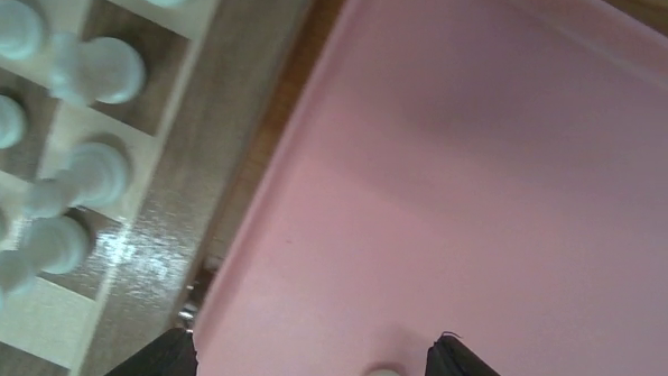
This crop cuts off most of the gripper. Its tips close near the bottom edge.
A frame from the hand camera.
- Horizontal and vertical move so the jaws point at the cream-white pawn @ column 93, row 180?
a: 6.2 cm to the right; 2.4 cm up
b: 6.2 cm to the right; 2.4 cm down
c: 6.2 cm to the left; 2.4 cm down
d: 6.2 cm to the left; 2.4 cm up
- d
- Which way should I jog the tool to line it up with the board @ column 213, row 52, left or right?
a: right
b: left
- b
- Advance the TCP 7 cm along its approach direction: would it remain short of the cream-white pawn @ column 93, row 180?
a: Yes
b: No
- b
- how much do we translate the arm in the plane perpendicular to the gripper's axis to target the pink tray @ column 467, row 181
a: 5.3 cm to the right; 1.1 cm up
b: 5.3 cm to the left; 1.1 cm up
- a
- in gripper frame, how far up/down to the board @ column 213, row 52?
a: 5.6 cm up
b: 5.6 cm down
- a
